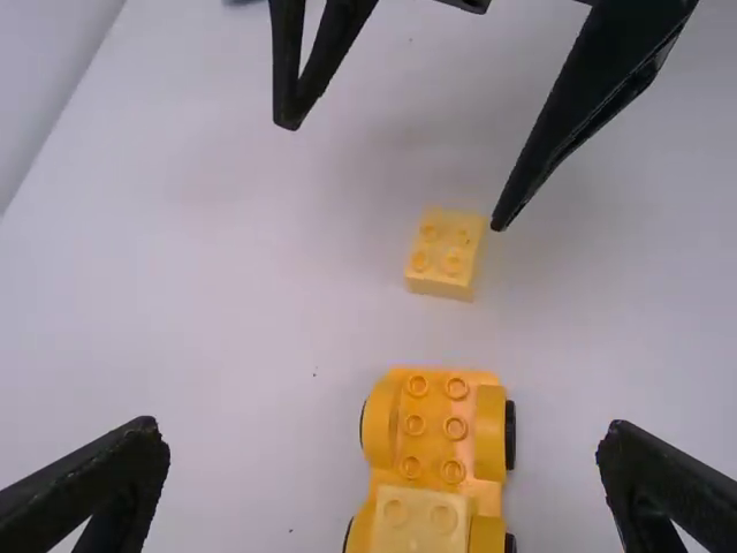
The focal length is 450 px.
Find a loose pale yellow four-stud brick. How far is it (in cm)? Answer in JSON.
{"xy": [443, 263], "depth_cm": 21.0}
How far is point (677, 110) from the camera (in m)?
0.235
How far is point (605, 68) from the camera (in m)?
0.118
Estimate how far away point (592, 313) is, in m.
0.202
